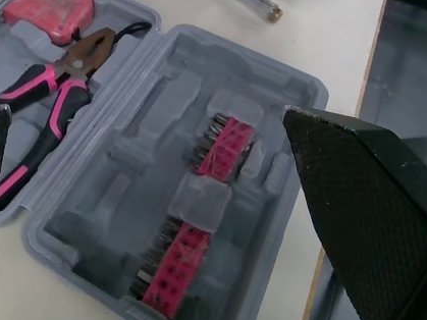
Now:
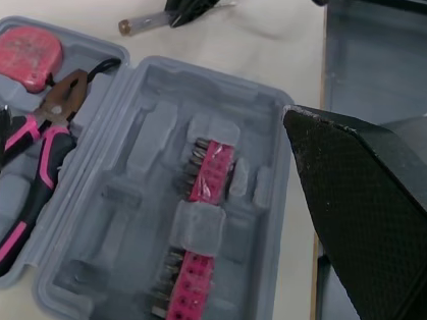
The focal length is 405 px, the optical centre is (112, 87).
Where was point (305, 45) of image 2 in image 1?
[353, 37]
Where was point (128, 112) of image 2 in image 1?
[150, 77]
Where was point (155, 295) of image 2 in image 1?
[144, 259]
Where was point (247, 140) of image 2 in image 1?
[269, 123]
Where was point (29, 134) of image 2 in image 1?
[45, 82]
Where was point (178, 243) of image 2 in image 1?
[177, 213]
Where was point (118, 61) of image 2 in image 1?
[149, 25]
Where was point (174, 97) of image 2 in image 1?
[200, 69]
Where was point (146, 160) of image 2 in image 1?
[159, 127]
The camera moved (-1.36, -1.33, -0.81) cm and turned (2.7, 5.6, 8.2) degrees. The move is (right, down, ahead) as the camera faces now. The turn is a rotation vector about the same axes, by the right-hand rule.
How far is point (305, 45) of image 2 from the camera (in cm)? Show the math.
Match in image 1: (353, 37)
Lens distortion: small
Without the rotation = (353, 37) rotated by (-2.7, -5.6, -8.2) degrees = (293, 29)
Shift in y = 29 - 45 = -16 px
Pixels from centre = 29 - 87 = -58 px
Depth = (focal length * move down - pixels from centre * move ahead) / shift = (405 * (-1.33) - (-58) * (-0.81)) / (-16) = (-538.65 - 46.98) / (-16) = -585.63 / (-16) = 36.6 cm
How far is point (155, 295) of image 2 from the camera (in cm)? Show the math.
Match in image 1: (144, 259)
Lens distortion: small
Without the rotation = (144, 259) rotated by (-2.7, -5.6, -8.2) degrees = (131, 277)
Shift in x = 131 - 155 = -24 px
Pixels from centre = 131 - 112 = 19 px
Depth = (focal length * move right - pixels from centre * move ahead) / shift = (405 * (-1.36) - 19 * (-0.81)) / (-24) = (-550.8 - (-15.39)) / (-24) = -535.41 / (-24) = 22.3 cm
